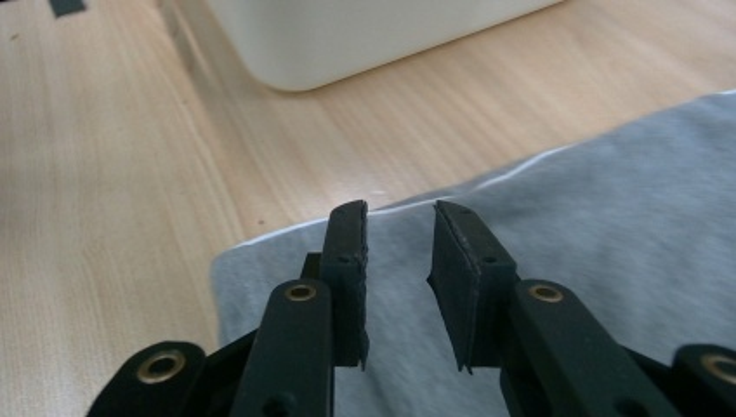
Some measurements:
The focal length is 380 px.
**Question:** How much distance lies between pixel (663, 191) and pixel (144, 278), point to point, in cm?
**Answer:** 23.3

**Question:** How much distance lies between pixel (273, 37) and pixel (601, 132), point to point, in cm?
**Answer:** 18.3

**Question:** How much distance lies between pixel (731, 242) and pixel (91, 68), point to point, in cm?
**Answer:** 34.4

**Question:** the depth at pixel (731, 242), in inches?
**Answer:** 5.9

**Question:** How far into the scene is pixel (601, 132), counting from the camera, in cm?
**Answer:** 20.7

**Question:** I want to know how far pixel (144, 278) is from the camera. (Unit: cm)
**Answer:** 16.1

